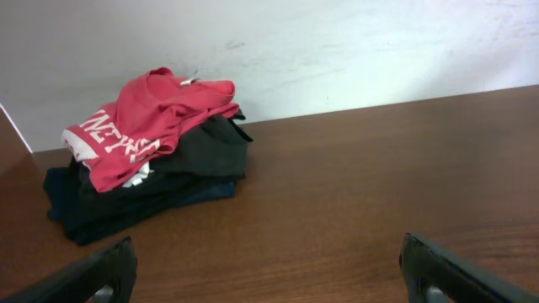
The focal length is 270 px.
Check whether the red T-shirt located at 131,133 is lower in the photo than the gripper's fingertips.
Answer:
no
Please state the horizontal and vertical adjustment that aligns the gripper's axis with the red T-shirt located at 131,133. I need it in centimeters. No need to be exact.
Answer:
left: 20 and down: 7
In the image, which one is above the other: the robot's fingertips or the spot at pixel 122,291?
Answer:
the robot's fingertips
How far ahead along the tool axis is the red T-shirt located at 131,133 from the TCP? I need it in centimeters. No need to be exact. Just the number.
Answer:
29
